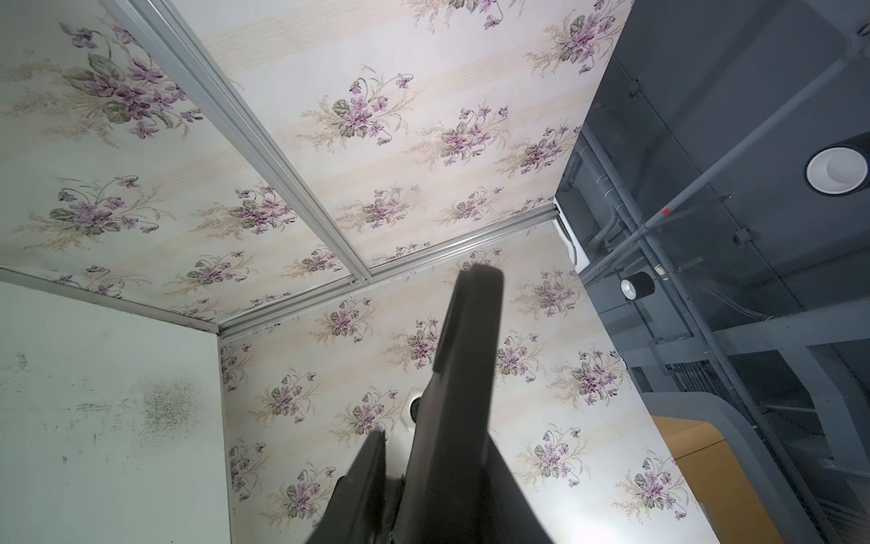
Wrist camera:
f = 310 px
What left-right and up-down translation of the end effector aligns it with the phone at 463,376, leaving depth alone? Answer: Approximately 0.8 centimeters right and 3.1 centimeters up.
